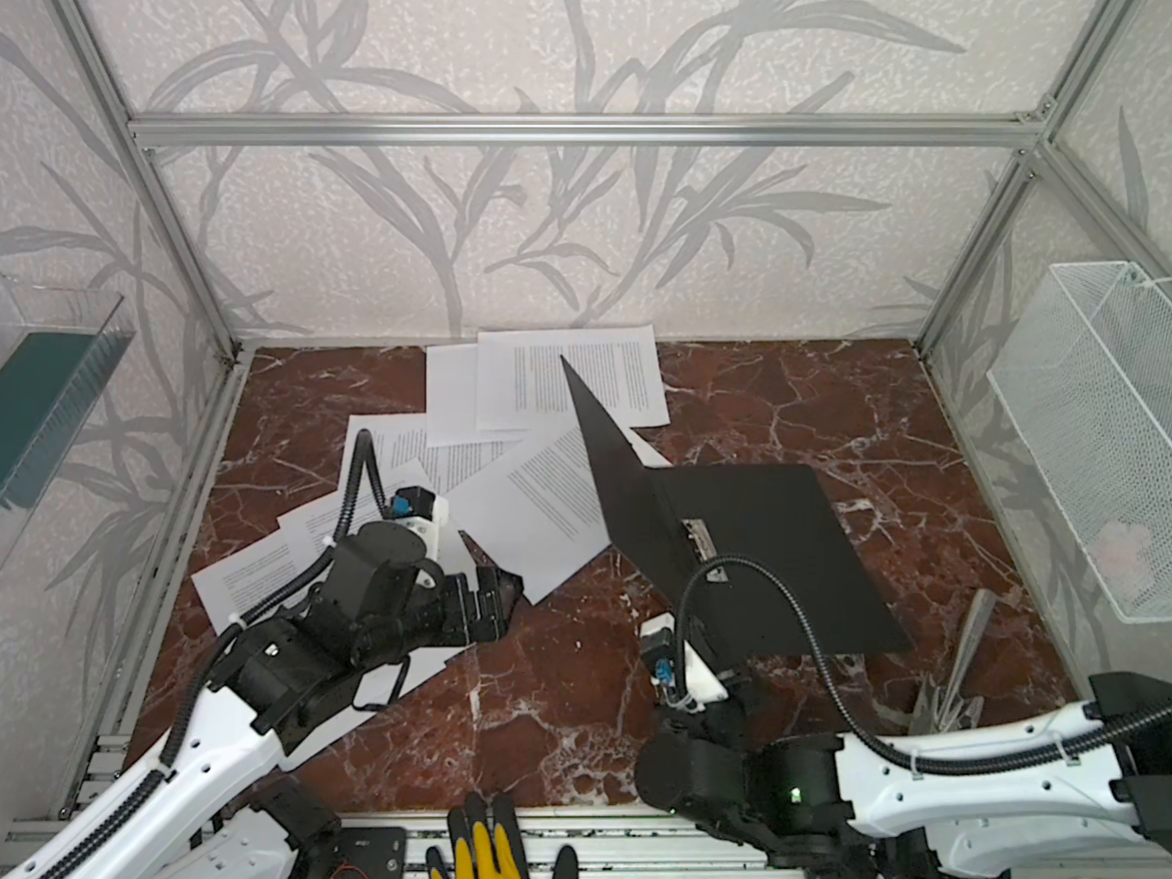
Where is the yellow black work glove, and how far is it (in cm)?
(484, 859), 73.9 cm
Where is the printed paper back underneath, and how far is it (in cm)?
(452, 374), 118.9 cm
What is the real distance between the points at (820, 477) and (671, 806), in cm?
62.6
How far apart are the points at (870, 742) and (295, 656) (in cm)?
42.5
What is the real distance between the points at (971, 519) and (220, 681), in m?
0.977
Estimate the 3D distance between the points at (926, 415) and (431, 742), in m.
0.880
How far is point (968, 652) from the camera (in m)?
0.892
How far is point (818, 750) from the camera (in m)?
0.576
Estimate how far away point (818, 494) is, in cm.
104.6
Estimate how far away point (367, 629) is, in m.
0.589
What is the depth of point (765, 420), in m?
1.152
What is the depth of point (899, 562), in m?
0.987
